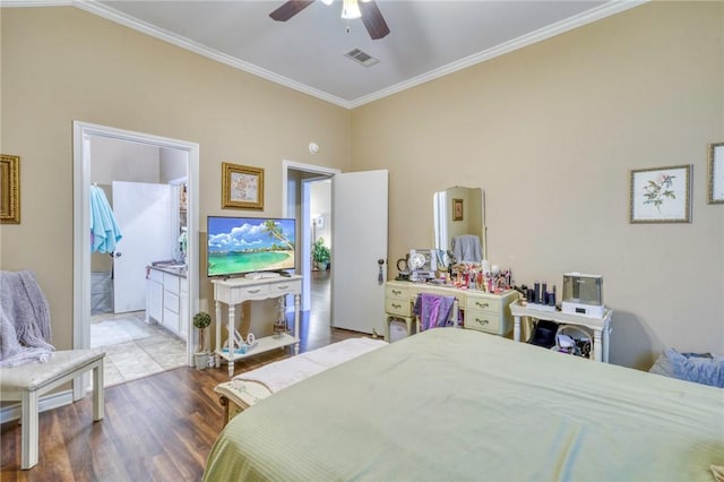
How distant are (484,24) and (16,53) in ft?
11.4

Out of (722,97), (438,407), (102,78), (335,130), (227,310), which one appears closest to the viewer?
(438,407)

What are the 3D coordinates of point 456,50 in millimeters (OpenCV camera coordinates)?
(909, -1834, 3188)

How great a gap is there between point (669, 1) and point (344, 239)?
3.53 m

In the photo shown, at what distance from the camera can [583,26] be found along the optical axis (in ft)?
8.86

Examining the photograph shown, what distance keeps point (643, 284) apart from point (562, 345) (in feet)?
2.47

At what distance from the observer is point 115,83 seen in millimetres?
2660

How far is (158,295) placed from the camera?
4.29 metres

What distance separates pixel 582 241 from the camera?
8.97 feet

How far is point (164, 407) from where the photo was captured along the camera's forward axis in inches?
94.8

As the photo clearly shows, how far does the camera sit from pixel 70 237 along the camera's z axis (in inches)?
97.3

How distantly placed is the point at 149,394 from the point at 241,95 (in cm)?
287

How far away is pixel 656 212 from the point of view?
242cm

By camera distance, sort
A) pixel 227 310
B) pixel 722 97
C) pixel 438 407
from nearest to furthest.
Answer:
pixel 438 407 → pixel 722 97 → pixel 227 310

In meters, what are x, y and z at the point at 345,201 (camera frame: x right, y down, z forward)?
(-0.21, -0.51, 4.30)

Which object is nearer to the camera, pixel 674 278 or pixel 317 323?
pixel 674 278

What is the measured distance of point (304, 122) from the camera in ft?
13.1

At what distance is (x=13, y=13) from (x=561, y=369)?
394cm

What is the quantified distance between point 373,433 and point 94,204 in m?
4.94

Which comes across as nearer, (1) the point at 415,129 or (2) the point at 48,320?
(2) the point at 48,320

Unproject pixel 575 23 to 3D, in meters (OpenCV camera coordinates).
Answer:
(1.75, -1.79, 2.72)

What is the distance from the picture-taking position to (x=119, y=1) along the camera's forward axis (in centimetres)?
250

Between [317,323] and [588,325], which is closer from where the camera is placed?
[588,325]
